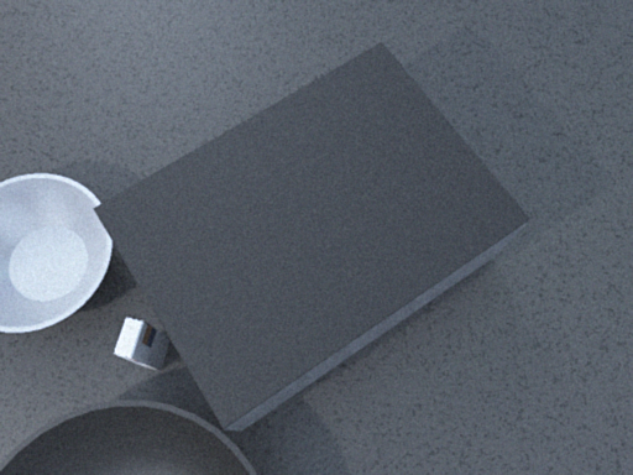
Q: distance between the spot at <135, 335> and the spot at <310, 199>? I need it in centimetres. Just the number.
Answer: 11
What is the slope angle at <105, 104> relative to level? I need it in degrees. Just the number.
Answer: 0
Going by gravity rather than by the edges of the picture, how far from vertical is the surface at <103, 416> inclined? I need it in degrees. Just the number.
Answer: 27
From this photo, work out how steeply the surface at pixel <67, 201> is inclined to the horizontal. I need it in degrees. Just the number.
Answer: 52
